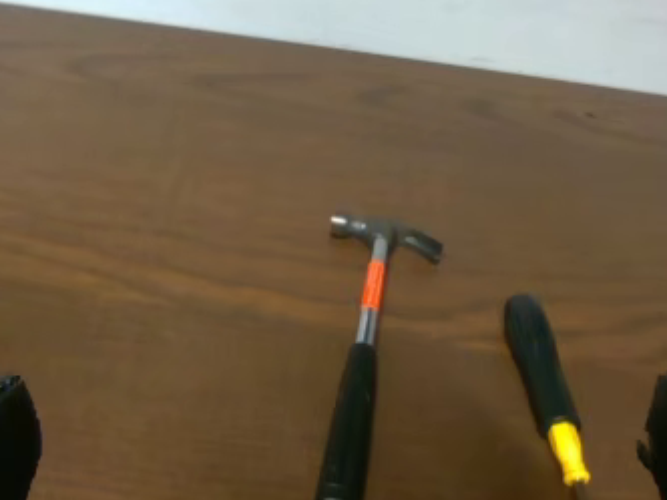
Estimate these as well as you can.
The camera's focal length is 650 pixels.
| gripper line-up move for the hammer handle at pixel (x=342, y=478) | right by 0.00 metres, down by 0.13 metres |
